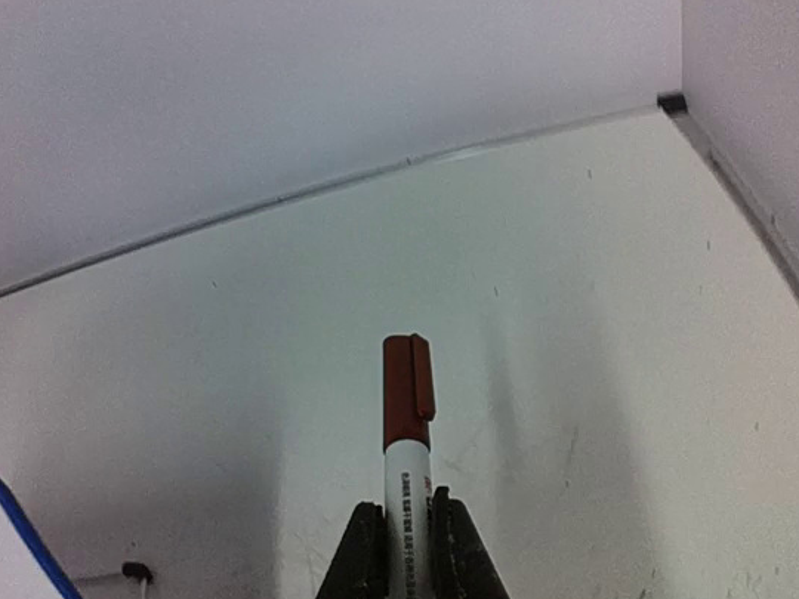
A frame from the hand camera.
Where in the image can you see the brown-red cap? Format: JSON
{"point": [407, 414]}
